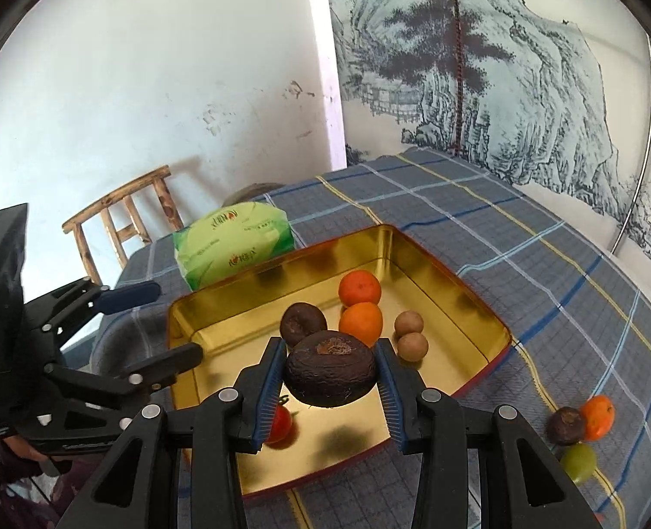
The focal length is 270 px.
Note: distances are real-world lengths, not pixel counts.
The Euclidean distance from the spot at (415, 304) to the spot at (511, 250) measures 7 inches.
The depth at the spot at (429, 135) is 26 inches.
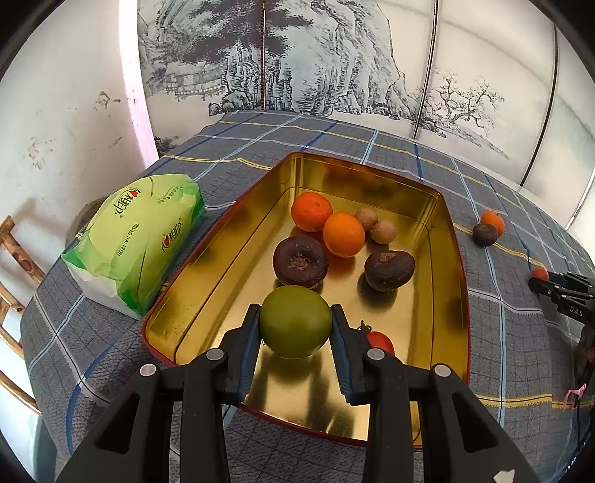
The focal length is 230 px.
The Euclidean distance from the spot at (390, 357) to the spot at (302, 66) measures 29 inches.
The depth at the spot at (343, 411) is 5 inches.
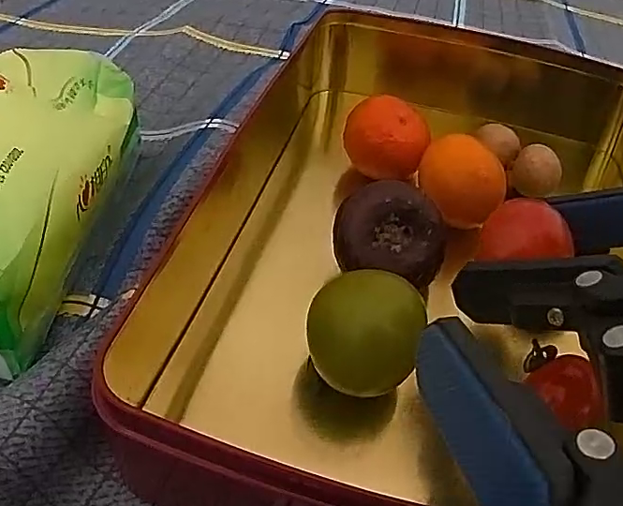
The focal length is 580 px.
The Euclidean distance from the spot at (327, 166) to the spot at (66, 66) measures 5 inches.
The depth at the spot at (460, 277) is 7 inches.
